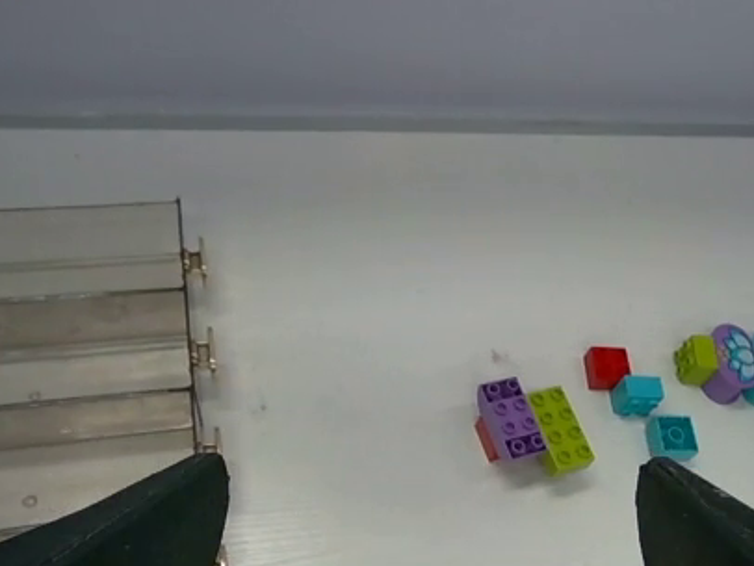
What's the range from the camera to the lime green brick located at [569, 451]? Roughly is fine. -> 52 cm, roughly.
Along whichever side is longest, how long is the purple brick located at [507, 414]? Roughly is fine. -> Around 6 cm, longest side.
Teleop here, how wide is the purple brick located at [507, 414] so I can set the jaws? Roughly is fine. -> About 4 cm, judging by the image.
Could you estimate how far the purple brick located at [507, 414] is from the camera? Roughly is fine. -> 53 cm, roughly.
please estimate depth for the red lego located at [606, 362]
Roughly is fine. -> About 59 cm from the camera.
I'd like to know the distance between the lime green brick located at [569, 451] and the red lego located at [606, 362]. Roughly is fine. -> Roughly 10 cm in a straight line.
